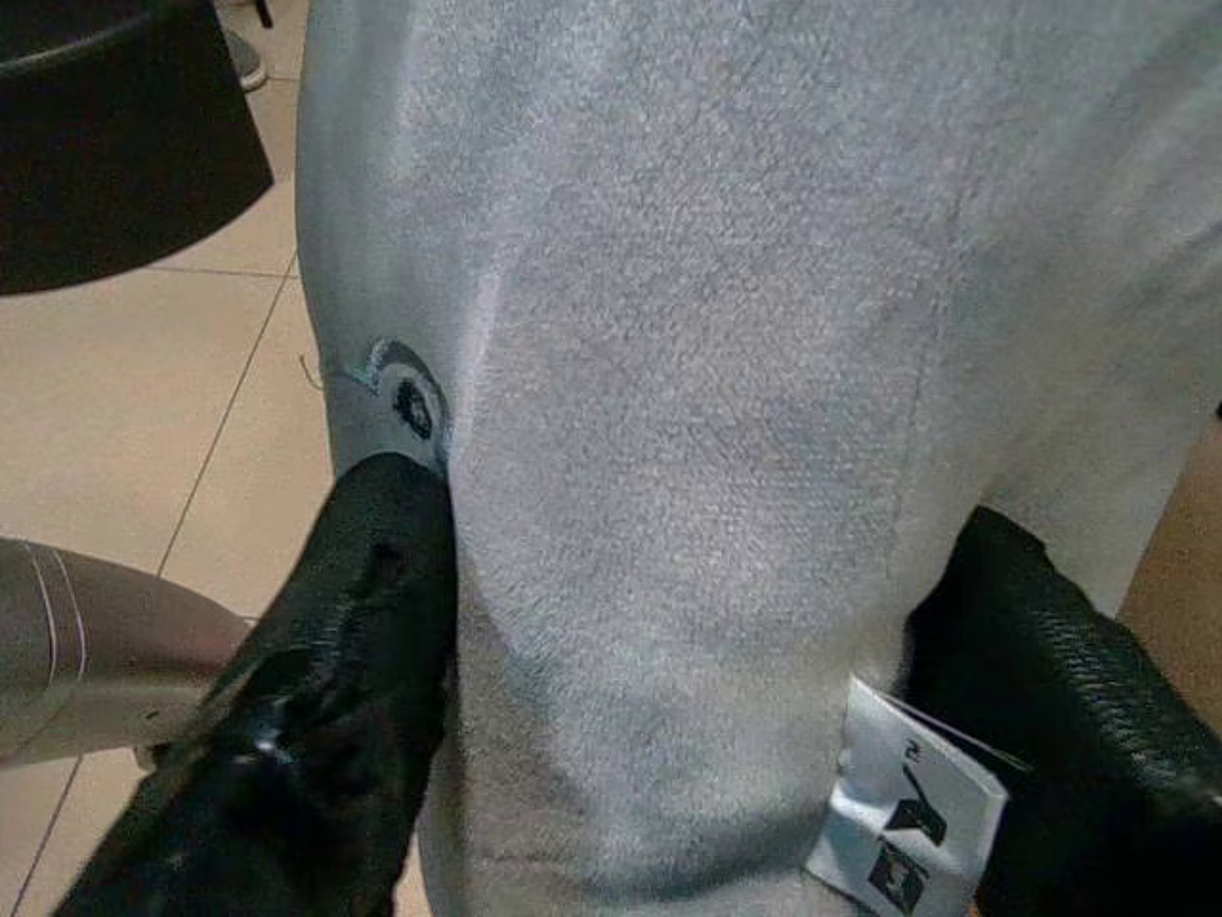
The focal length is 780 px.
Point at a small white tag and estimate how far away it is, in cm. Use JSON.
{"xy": [898, 791], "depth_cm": 7.1}
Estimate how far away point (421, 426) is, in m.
0.084
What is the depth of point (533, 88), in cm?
6.3
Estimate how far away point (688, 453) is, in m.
0.066
